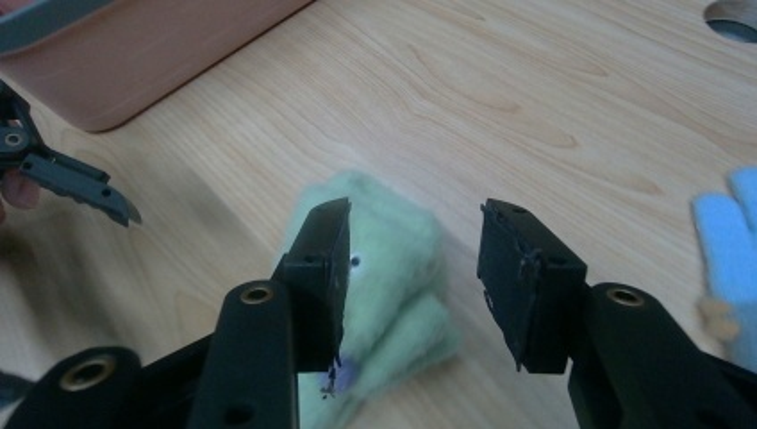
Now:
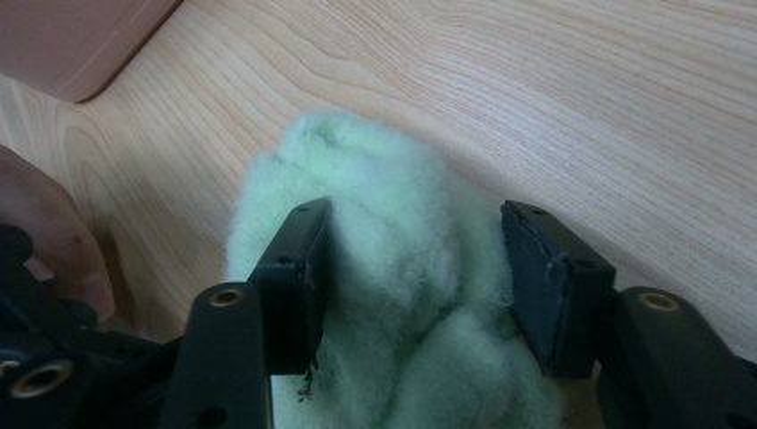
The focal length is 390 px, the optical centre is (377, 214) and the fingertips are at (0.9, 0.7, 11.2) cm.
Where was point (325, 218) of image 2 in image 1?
[344, 219]
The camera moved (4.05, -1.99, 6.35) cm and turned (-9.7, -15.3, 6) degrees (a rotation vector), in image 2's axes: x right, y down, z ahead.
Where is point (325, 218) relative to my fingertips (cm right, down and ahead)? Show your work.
Match in image 1: (344, 219)
Lens distortion: small
Corrected for the turn = (344, 219) rotated by (9.7, 15.3, -6) degrees = (446, 150)
Parallax in x = 446 - 325 = 121 px
Pixels from centre = 446 - 377 = 69 px
Depth = (focal length * move right - pixels from centre * move ahead) / parallax = (390 * 4.05 - 69 * 6.35) / 121 = (1579.5 - 438.15) / 121 = 1141.35 / 121 = 9.4 cm
Right of the camera = (x - centre x) * depth / focal length = (325 - 377) * 9.4 / 390 = -1.3 cm
Down from the camera = (y - centre y) * depth / focal length = (218 - 214) * 9.4 / 390 = 0.1 cm
From the fingertips = (right, down, depth) - fingertips = (-1.3, 0.1, 9.4) - (0.9, 0.7, 11.2) = (-2.2, -0.6, -1.8) cm
Would the fingertips close on that exact spot? maybe
